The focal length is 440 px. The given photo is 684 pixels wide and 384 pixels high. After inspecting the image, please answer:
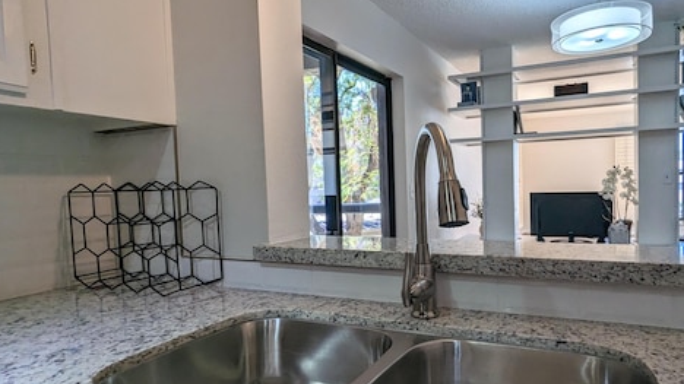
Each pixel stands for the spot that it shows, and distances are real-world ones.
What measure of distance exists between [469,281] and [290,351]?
45cm

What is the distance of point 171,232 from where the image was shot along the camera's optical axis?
1.41 metres

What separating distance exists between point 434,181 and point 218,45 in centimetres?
283

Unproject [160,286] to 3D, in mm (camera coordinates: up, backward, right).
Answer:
(-284, -1346, -534)

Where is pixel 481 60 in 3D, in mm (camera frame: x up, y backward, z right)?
(1288, -4227, 1382)

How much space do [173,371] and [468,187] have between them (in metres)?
4.87

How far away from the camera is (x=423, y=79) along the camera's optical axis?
402 centimetres

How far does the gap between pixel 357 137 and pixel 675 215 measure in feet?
8.96

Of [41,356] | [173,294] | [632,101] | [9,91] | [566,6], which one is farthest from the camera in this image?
[632,101]

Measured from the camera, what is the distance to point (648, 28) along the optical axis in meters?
2.28

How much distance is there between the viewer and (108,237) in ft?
4.97

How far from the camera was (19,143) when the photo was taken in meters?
1.31

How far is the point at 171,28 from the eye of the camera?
1392 mm

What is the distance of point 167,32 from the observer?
54.5 inches

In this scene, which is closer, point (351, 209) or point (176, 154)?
point (176, 154)

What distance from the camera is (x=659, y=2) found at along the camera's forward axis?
3012 mm

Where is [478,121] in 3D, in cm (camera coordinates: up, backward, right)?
(94, -574, 185)

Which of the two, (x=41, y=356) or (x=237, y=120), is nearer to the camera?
(x=41, y=356)

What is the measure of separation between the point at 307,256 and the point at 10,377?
63 cm

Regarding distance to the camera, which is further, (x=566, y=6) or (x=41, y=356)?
(x=566, y=6)

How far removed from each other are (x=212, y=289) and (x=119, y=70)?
647 mm

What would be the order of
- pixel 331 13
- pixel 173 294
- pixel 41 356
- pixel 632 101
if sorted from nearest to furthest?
pixel 41 356 → pixel 173 294 → pixel 331 13 → pixel 632 101

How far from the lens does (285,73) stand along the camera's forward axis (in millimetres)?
1346
